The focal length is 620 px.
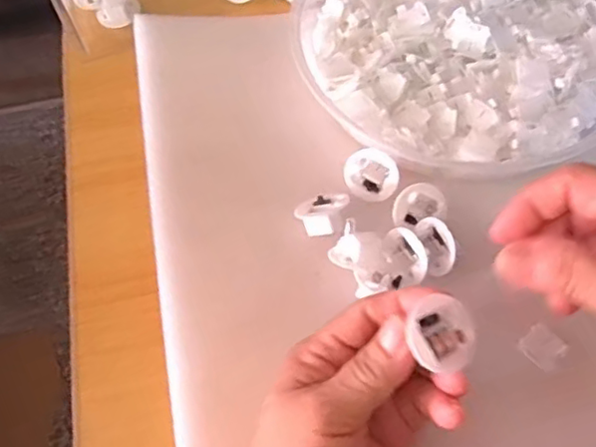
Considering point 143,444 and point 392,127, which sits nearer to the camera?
point 143,444

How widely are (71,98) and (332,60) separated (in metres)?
0.193

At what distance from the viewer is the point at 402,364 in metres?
0.267

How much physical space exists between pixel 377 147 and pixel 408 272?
0.079 m

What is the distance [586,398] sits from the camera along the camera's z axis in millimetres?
321

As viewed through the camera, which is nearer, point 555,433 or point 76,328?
point 555,433

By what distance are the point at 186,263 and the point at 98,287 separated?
0.222 feet

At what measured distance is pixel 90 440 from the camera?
13.37 inches

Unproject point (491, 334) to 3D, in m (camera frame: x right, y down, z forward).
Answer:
(0.106, 0.060, 0.338)

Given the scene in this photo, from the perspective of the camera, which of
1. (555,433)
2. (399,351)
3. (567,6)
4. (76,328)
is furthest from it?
(567,6)

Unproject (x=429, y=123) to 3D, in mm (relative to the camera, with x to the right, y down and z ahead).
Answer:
(82, -63, 383)

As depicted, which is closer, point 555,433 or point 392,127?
point 555,433

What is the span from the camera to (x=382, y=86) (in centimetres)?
39.5

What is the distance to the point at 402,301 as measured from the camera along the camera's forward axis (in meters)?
0.288

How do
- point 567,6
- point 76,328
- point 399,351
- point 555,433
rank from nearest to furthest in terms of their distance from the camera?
point 399,351 < point 555,433 < point 76,328 < point 567,6

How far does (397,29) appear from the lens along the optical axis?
1.334 feet

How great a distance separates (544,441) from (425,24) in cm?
26.1

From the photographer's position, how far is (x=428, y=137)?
38.0 cm

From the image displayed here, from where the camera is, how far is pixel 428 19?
1.331ft

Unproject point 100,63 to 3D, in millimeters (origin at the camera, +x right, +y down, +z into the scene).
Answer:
(-148, -120, 465)

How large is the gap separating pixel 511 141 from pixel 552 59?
66 millimetres

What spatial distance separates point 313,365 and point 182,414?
0.078m

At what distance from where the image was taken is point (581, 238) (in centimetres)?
27.4
